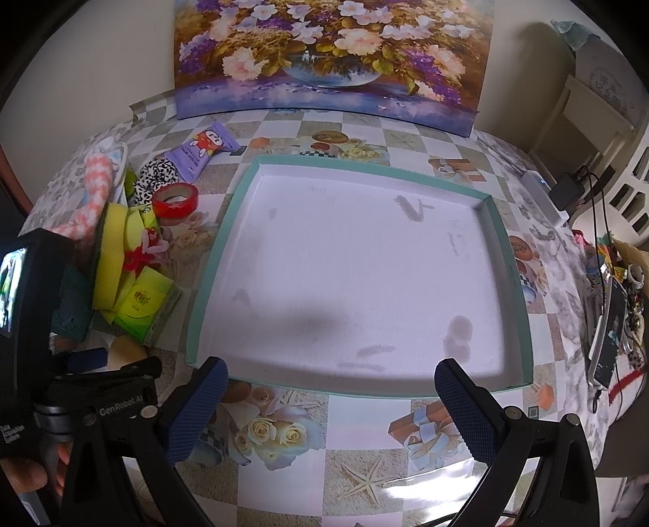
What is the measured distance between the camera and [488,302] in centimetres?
21.8

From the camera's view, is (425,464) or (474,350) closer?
(425,464)

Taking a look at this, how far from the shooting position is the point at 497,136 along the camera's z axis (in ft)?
1.377

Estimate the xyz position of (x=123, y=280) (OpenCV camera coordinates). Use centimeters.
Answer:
(-20.0, -0.5, 18.2)

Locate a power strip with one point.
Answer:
[548, 199]

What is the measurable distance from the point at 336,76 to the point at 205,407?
47.2 cm

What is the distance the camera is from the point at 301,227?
0.786ft

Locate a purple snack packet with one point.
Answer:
(203, 152)

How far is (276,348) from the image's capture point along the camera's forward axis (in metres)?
0.190

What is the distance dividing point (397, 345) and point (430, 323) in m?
0.039

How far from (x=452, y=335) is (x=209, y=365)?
0.642ft

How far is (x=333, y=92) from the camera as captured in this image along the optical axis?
0.339 m

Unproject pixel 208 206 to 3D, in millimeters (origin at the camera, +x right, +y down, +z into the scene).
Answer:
(-138, -92, 253)

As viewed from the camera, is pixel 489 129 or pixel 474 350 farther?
pixel 489 129

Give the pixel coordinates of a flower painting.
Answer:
(325, 57)

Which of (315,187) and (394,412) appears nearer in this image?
(394,412)

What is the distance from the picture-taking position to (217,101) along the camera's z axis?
34.0 centimetres

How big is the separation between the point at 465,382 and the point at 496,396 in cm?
16.0

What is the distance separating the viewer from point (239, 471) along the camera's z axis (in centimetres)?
14.5

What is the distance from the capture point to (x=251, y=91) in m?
0.333

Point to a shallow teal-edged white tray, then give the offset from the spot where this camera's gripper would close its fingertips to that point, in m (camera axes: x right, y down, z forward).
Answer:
(211, 260), offset (-0.099, -0.058, 0.062)
